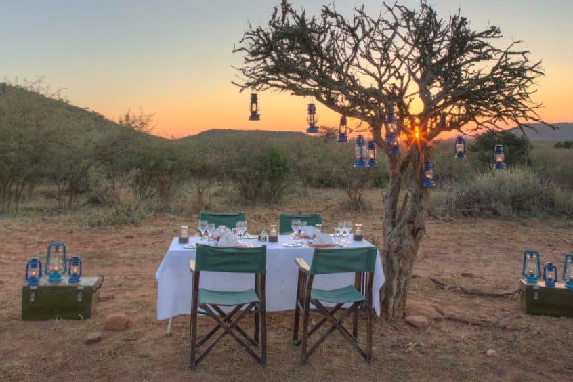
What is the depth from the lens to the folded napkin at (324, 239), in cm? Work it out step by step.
Edge pixels: (312, 242), (333, 242)
Actual size parallel to the image plane ≈ 21.9 cm
Size in the image = 333 - 312 = 21 px
Focal length ≈ 480 px
Distance = focal length * actual size / size in the image = 480 * 21.9 / 21 = 500.6 cm
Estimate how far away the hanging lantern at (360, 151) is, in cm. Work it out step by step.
Edge pixels: (358, 134), (361, 168)
Actual size parallel to the image plane ≈ 39.0 cm
Size in the image = sqrt((361 - 358)^2 + (168 - 134)^2) = 34 px
Distance = focal length * actual size / size in the image = 480 * 39.0 / 34 = 550.6 cm
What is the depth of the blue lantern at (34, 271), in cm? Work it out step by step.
Edge pixels: (34, 257), (33, 285)
Actual size parallel to the image plane ≈ 28.7 cm
Size in the image = sqrt((34 - 33)^2 + (285 - 257)^2) = 28 px
Distance = focal length * actual size / size in the image = 480 * 28.7 / 28 = 492.0 cm
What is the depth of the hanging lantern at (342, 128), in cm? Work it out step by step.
Edge pixels: (342, 115), (342, 142)
Actual size parallel to the image plane ≈ 31.5 cm
Size in the image = 142 - 115 = 27 px
Distance = focal length * actual size / size in the image = 480 * 31.5 / 27 = 560.0 cm
